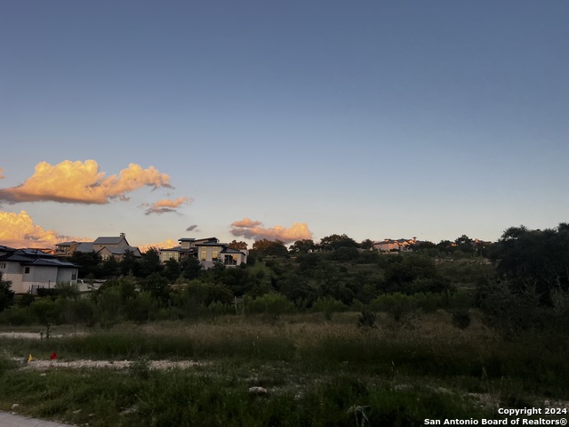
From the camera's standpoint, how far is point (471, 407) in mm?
5652

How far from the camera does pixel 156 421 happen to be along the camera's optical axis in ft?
19.5

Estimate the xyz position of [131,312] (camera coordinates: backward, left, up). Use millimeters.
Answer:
(-25766, 9812, -6343)

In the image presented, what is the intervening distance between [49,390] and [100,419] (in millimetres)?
2045

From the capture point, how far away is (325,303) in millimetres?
29203

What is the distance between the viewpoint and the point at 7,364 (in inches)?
408

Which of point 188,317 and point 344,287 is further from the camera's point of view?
point 344,287

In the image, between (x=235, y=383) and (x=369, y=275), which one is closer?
(x=235, y=383)

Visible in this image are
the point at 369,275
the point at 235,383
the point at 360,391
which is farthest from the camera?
the point at 369,275

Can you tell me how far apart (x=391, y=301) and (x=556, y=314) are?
19.0 meters

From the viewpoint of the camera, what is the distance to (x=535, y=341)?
8.96 m

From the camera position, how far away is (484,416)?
213 inches

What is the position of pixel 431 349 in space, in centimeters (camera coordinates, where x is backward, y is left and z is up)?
(-920, -336, -310)

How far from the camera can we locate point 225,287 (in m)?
35.1

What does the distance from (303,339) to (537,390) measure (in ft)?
20.9

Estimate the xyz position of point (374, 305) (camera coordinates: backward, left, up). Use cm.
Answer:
(-2783, -624, -636)

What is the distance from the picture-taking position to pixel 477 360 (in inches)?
339

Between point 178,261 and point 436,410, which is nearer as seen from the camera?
point 436,410

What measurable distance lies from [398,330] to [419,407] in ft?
19.2

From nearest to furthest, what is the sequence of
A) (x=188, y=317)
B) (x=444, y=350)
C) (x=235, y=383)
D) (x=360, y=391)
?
1. (x=360, y=391)
2. (x=235, y=383)
3. (x=444, y=350)
4. (x=188, y=317)

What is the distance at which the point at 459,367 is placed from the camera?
8.62 m

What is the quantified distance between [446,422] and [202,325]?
51.1 ft

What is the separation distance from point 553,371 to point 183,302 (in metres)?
24.6
